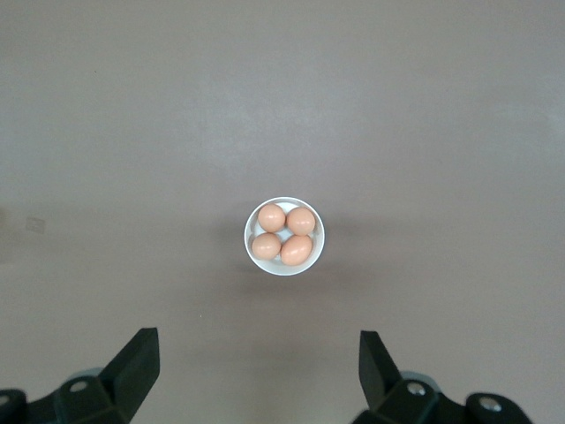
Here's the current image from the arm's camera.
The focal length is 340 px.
need width of the bowl
(in centimeters) Just the number. -> 12.2
Can you estimate how wide the top egg at (x=271, y=216) actually is, in centimeters? Just the number. -> 3.9
